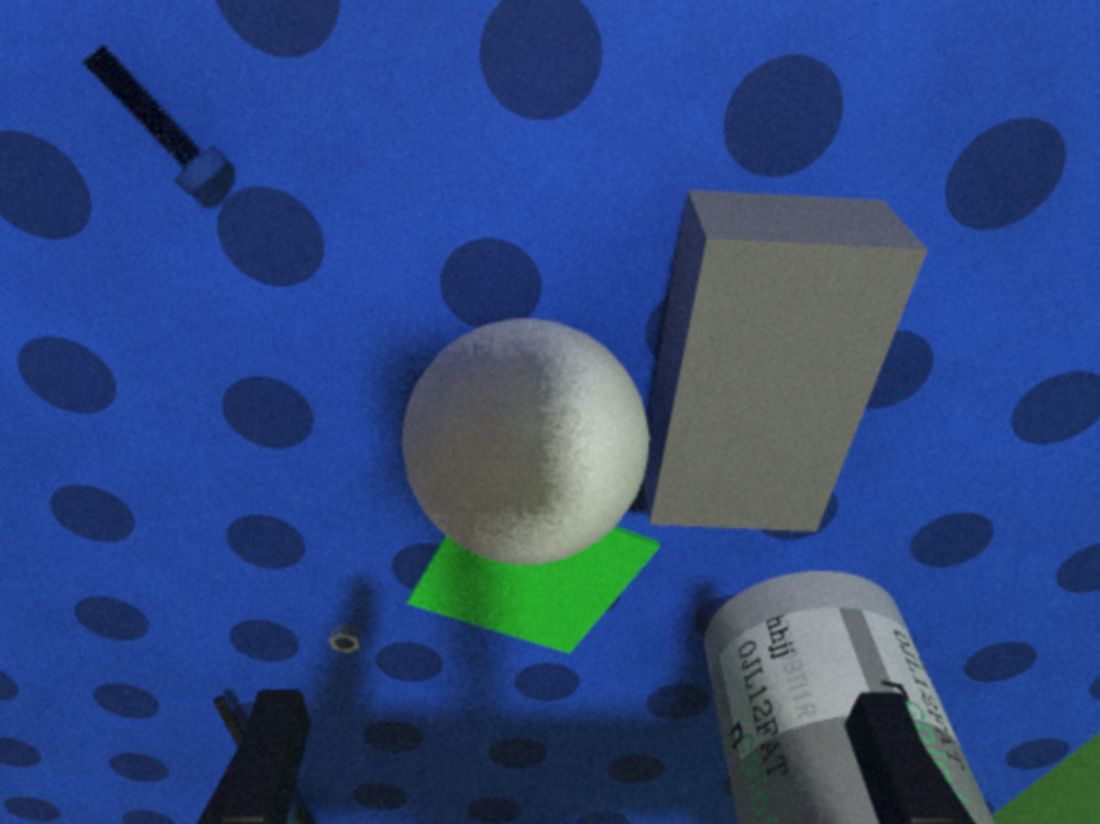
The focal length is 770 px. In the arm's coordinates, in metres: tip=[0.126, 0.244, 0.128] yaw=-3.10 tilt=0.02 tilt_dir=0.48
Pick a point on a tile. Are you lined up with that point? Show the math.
Tile: at (533, 590)
Spot straight below the gripper: (573, 548)
Error right in the image ≈ -0.009 m
Error up in the image ≈ -0.074 m
Image right, in the arm's axes = (cos(yaw), sin(yaw)) = (cos(-3.10), sin(-3.10)) = (-0.999, -0.042)
Image up, in the arm's axes = (-sin(yaw), cos(yaw)) = (0.042, -0.999)
Move = error right * image right + error up * image up = -0.009 * (-0.999, -0.042) + (-0.074) * (0.042, -0.999) = (0.006, 0.074) m
Goal = tip + move = (0.126, 0.244) + (0.006, 0.074) = (0.132, 0.318) m
Length of the move = sqrt(0.006^2 + 0.074^2) = 0.074 m
Lined up (within 0.02 m)? 0.074 >= 0.02, so no
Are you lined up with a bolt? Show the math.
Bolt: at (156, 122)
Spot straight below the gripper: (573, 548)
Error right in the image ≈ -0.086 m
Error up in the image ≈ 0.075 m
Image right, in the arm's axes = (cos(yaw), sin(yaw)) = (cos(-3.10), sin(-3.10)) = (-0.999, -0.042)
Image up, in the arm's axes = (-sin(yaw), cos(yaw)) = (0.042, -0.999)
Move = error right * image right + error up * image up = -0.086 * (-0.999, -0.042) + 0.075 * (0.042, -0.999) = (0.089, -0.071) m
Goal = tip + move = (0.126, 0.244) + (0.089, -0.071) = (0.215, 0.173) m
Length of the move = sqrt(0.089^2 + (-0.071)^2) = 0.114 m
Lined up (within 0.02 m)? 0.114 >= 0.02, so no
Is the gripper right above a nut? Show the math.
Nut: at (345, 637)
Spot straight below the gripper: (573, 548)
Error right in the image ≈ -0.073 m
Error up in the image ≈ -0.096 m
Image right, in the arm's axes = (cos(yaw), sin(yaw)) = (cos(-3.10), sin(-3.10)) = (-0.999, -0.042)
Image up, in the arm's axes = (-sin(yaw), cos(yaw)) = (0.042, -0.999)
Move = error right * image right + error up * image up = -0.073 * (-0.999, -0.042) + (-0.096) * (0.042, -0.999) = (0.069, 0.099) m
Goal = tip + move = (0.126, 0.244) + (0.069, 0.099) = (0.195, 0.343) m
Length of the move = sqrt(0.069^2 + 0.099^2) = 0.121 m
Lined up (within 0.02 m)? 0.121 >= 0.02, so no
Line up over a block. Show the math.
Block: at (771, 354)
Spot straight below the gripper: (573, 548)
Error right in the image ≈ 0.042 m
Error up in the image ≈ 0.033 m
Image right, in the arm's axes = (cos(yaw), sin(yaw)) = (cos(-3.10), sin(-3.10)) = (-0.999, -0.042)
Image up, in the arm's axes = (-sin(yaw), cos(yaw)) = (0.042, -0.999)
Move = error right * image right + error up * image up = 0.042 * (-0.999, -0.042) + 0.033 * (0.042, -0.999) = (-0.041, -0.035) m
Goal = tip + move = (0.126, 0.244) + (-0.041, -0.035) = (0.085, 0.209) m
Length of the move = sqrt((-0.041)^2 + (-0.035)^2) = 0.054 m
Lined up already (within 0.02 m)? 0.054 >= 0.02, so no
